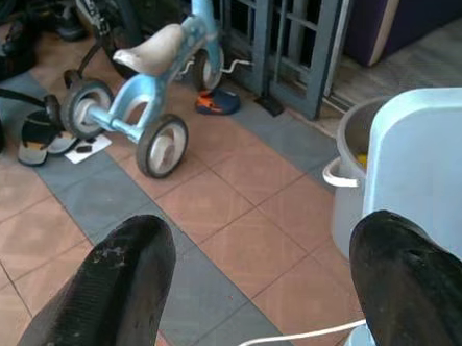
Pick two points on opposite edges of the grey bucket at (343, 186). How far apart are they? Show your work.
Physical size ≈ 32.5 cm
Endpoints: (332, 234), (364, 102)
Apparent size = √((364 - 332)² + (234 - 102)²) = 136 px
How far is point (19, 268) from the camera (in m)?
1.016
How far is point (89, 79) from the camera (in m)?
1.203
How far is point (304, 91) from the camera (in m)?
1.343
